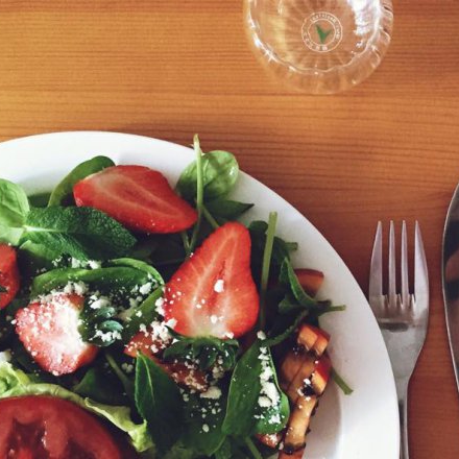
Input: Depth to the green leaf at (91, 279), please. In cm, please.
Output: ~50.4 centimeters.
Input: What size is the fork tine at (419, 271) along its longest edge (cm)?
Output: ~3.9 centimeters.
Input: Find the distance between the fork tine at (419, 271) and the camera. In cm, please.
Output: ~51.9 centimeters.
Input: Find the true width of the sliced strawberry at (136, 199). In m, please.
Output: ~0.027 meters.
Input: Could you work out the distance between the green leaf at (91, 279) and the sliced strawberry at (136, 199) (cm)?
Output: ~3.9 centimeters.
